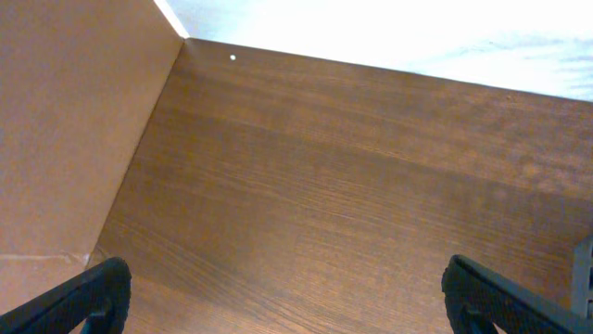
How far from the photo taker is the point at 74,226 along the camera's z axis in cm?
43.8

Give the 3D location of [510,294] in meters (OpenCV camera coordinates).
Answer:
(0.049, 0.029, 0.068)

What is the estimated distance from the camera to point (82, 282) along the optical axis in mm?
71

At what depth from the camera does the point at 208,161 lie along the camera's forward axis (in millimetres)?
495

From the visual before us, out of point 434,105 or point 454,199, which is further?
point 434,105

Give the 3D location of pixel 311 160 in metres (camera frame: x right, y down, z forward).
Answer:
(0.022, -0.010, 0.468)

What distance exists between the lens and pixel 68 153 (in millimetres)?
402

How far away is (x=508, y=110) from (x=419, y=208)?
20.2 cm

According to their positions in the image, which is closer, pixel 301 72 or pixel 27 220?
pixel 27 220

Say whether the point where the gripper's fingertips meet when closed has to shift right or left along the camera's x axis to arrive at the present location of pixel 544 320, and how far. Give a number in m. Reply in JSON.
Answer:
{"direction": "right", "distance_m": 0.050}

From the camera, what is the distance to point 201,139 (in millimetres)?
508

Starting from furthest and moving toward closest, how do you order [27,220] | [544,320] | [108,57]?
[108,57] > [27,220] > [544,320]

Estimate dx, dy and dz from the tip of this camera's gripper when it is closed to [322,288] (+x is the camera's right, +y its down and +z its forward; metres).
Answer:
(0.036, 0.132, 0.319)

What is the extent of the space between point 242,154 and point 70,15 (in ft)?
0.919

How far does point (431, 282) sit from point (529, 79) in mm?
319

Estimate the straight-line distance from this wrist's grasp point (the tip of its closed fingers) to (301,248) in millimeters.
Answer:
348

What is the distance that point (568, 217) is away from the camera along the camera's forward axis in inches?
15.45

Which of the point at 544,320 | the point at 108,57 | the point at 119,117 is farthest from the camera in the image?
the point at 119,117

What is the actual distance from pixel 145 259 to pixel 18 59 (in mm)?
302

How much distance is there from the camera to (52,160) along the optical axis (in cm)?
38.3

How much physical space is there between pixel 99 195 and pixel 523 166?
2.076ft

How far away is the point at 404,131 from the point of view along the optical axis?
1.507 ft

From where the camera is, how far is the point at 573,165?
1.343 ft

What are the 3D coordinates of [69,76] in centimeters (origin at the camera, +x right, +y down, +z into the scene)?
(-29.2, -11.6, 38.0)

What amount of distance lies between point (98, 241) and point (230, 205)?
22.7 centimetres

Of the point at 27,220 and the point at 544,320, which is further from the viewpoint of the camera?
the point at 27,220

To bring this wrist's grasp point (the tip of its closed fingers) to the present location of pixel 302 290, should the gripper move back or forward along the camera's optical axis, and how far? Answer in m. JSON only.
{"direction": "forward", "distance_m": 0.322}
